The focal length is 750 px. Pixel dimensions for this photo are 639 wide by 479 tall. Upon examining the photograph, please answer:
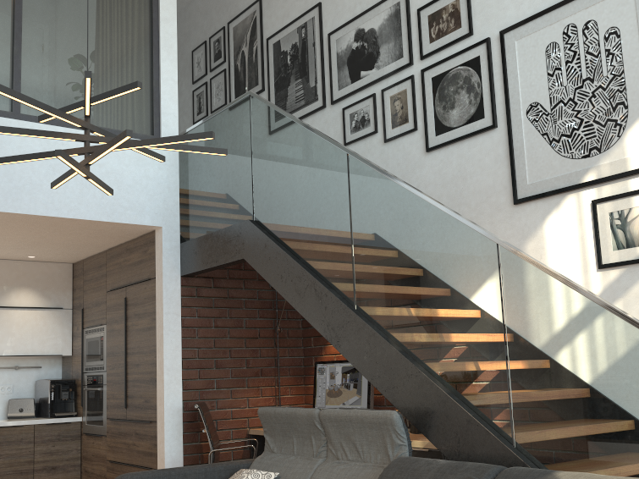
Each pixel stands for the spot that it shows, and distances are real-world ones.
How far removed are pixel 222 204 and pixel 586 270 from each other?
262 centimetres

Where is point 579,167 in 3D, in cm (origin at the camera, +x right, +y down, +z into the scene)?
(155, -43, 458)

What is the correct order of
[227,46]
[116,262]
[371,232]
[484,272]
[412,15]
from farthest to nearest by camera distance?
[227,46] > [116,262] > [412,15] > [371,232] > [484,272]

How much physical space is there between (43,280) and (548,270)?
18.2 feet

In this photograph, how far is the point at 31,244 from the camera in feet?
21.3

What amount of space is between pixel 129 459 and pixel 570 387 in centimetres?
417

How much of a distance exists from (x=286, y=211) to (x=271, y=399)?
6.84 feet

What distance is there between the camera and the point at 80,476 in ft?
23.1

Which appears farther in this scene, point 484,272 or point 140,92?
point 140,92

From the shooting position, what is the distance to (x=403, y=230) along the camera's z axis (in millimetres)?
4088

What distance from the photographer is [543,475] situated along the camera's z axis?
2.99m

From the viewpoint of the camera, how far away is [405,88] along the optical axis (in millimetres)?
5842

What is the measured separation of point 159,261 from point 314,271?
1821 mm

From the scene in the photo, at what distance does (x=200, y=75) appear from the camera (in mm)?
8568

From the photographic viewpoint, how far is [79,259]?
24.3 feet

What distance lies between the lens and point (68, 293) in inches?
297

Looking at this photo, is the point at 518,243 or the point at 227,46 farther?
the point at 227,46

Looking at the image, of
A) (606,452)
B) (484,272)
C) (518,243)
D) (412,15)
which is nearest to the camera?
(606,452)

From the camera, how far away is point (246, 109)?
548 cm

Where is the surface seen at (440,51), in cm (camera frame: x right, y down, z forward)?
(88, -138, 559)

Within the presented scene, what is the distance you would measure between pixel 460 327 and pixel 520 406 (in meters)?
0.49

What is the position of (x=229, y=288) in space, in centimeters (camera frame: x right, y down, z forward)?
(-76, 41, 631)

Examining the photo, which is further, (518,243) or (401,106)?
(401,106)
